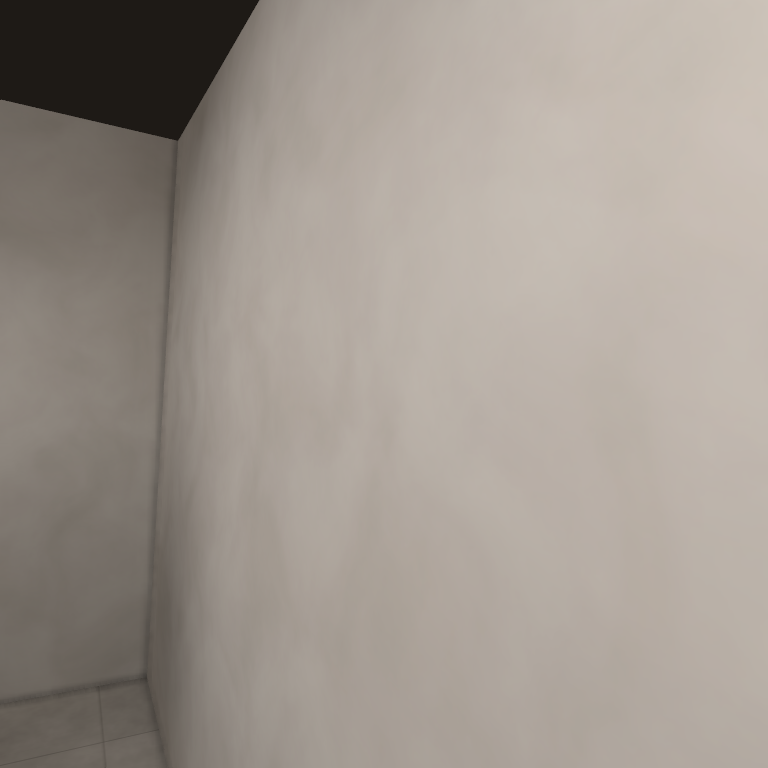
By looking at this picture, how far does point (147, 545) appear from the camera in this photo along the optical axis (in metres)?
2.61

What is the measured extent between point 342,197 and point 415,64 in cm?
24.7

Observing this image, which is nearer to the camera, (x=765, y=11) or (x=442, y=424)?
(x=765, y=11)

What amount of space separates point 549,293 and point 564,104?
0.17 metres

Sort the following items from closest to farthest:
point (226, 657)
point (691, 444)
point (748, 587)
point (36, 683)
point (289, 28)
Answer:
point (748, 587) < point (691, 444) < point (289, 28) < point (226, 657) < point (36, 683)

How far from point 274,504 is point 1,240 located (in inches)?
72.46

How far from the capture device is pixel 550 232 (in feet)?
1.76

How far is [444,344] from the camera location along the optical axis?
0.68 metres

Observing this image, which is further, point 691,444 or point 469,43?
point 469,43

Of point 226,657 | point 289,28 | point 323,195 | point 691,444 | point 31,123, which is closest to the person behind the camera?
point 691,444

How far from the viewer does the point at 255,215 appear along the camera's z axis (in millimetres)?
1407

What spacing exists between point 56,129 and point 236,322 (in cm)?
148.6

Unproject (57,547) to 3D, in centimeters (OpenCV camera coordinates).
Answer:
(-136.5, 68.3, 243.7)

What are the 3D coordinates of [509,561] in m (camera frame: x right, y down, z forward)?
(0.122, 0.172, 0.565)

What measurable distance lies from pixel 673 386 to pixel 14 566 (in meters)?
2.69

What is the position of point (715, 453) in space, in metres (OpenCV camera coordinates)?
(0.223, 0.047, 0.392)

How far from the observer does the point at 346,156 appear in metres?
0.95

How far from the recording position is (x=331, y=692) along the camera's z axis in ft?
2.98

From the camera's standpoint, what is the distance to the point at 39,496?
2392 millimetres

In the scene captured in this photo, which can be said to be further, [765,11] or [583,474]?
[583,474]

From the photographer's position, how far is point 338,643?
89.4cm

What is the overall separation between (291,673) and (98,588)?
1846 mm

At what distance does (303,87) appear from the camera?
1.15 meters
